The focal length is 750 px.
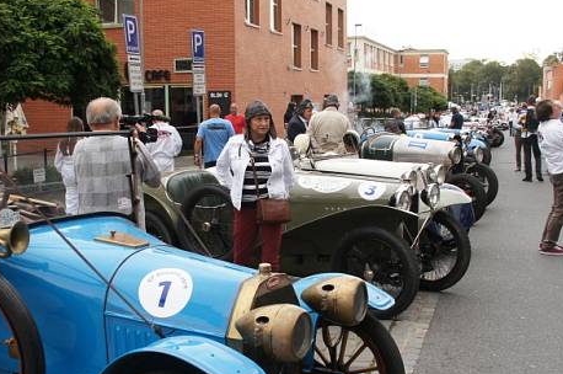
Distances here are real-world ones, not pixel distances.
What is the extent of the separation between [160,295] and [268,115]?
3.30m

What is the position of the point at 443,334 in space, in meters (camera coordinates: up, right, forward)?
(-1.15, 1.26, 5.97)

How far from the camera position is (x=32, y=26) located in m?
14.5

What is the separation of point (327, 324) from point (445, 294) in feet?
12.5

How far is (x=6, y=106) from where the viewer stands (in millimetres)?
14892

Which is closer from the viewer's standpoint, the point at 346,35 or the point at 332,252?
the point at 332,252

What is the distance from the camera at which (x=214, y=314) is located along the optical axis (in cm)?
322

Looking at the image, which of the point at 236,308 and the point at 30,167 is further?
the point at 30,167

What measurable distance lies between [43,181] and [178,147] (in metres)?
6.26

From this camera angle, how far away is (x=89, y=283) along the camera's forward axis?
11.1 feet

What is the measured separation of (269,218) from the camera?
6248mm

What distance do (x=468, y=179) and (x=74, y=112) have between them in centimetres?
957

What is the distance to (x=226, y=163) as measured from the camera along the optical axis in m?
6.63

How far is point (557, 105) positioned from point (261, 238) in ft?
16.6

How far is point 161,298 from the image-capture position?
331 cm

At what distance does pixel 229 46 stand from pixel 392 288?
18.7 metres

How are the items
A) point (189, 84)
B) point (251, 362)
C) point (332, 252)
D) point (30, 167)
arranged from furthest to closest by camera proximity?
point (189, 84)
point (332, 252)
point (30, 167)
point (251, 362)

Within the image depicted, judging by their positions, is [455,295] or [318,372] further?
[455,295]

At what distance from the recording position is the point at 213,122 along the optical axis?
1152 centimetres

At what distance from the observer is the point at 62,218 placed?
382 cm

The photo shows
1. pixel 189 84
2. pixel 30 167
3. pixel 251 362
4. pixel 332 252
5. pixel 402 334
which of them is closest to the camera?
pixel 251 362

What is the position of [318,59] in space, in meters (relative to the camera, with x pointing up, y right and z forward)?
(5.82, 1.69, 35.20)

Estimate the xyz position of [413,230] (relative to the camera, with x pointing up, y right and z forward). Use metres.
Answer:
(-0.41, 1.24, 7.21)
